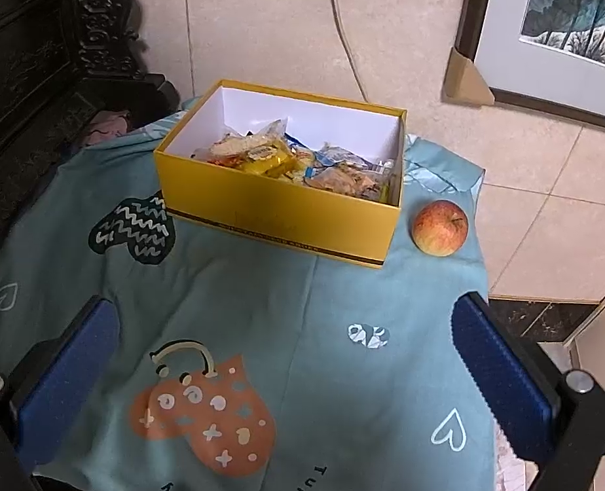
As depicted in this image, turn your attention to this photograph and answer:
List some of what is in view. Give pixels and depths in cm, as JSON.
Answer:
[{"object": "box", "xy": [279, 207], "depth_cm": 50.3}, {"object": "red apple", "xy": [440, 228], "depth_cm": 51.8}]

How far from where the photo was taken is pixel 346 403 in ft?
1.386

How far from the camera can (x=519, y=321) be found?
1.188 meters

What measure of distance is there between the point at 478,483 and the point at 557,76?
636mm

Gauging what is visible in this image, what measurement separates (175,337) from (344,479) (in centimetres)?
25.1

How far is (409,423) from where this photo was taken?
0.406 m

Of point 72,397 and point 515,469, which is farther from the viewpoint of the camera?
point 515,469

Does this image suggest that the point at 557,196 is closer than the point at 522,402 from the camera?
No

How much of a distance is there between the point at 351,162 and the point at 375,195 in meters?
0.062

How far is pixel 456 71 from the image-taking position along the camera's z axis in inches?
23.15

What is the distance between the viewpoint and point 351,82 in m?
0.674

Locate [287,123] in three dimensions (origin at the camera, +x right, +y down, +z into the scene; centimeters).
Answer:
(-2.6, -20.7, 66.2)

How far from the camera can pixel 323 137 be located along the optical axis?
0.668 metres

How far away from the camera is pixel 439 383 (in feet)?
1.429

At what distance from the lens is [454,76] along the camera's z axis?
60.0 centimetres

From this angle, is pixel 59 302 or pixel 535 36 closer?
pixel 59 302

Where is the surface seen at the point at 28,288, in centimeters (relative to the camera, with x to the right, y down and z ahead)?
(-37.4, 7.4, 46.3)

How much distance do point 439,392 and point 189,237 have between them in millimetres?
388
